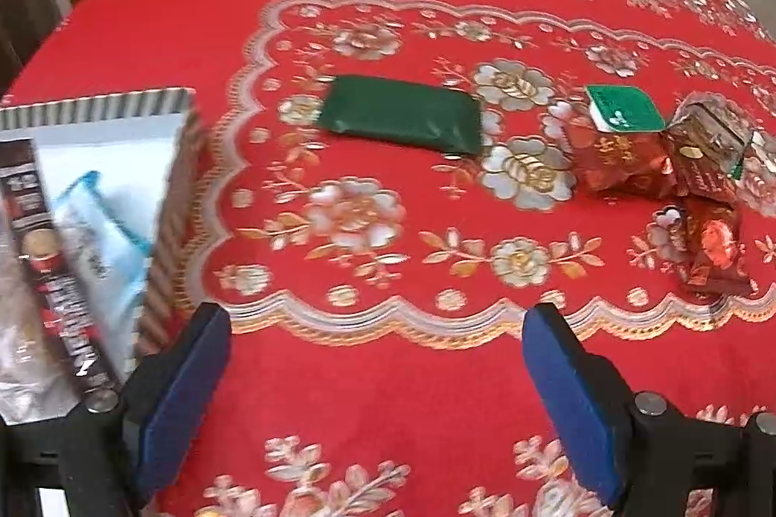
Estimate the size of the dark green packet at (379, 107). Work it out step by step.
Physical size ~ 9.4 cm
Endpoints: (325, 98), (480, 126)
Apparent size = sqrt((480 - 325)**2 + (126 - 98)**2) = 158 px
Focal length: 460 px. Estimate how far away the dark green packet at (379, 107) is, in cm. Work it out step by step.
Distance = focal length * physical size / apparent size = 460 * 9.4 / 158 = 27.4 cm
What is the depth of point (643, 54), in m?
0.342
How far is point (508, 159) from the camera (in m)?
0.260
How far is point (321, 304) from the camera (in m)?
0.203
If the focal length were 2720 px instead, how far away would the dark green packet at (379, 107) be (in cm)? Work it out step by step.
Distance = focal length * physical size / apparent size = 2720 * 9.4 / 158 = 161.8 cm
